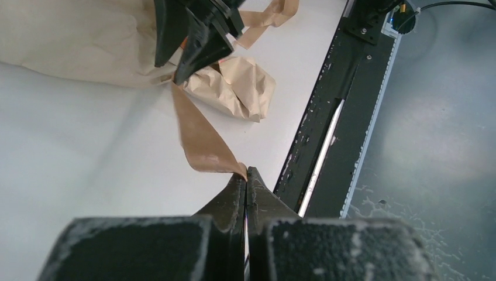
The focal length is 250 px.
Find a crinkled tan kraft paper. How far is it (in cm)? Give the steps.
Pixel: (236, 89)
Edges: (221, 110), (239, 57)
Apparent span = sqrt((239 - 221)**2 + (110 - 57)**2) = 56 px
True span ~ 8.8 cm
Distance = focal length * true span / apparent span = 250 * 8.8 / 56 = 39.3 cm
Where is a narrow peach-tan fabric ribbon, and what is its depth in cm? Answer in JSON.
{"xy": [262, 20], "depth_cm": 46.8}
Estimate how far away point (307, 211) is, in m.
0.419
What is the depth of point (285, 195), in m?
0.419
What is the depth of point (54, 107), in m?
0.383
